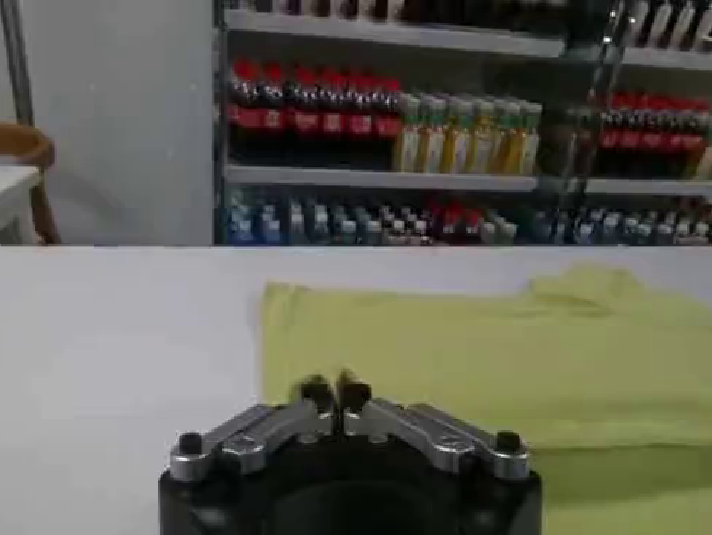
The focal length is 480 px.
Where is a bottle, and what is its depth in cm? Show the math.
Location: (483, 134)
Opposite edges: (478, 173), (487, 101)
Size in pixels = sqrt((487 - 478)^2 + (173 - 101)^2) = 73 px
Real size ≈ 19.3 cm
Depth = focal length * real size / size in pixels = 480 * 19.3 / 73 = 126.9 cm
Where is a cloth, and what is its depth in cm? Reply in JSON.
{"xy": [596, 362], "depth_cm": 37.7}
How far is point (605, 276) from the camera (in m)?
0.530
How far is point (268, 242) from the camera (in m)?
1.325
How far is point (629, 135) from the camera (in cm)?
141.4
